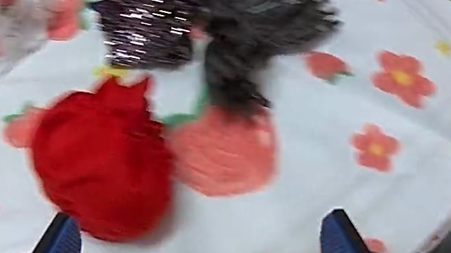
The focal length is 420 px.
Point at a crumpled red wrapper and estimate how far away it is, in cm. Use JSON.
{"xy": [104, 172], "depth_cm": 18.3}
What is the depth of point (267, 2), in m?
0.284
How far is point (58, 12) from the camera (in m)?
0.329
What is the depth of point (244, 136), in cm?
27.5
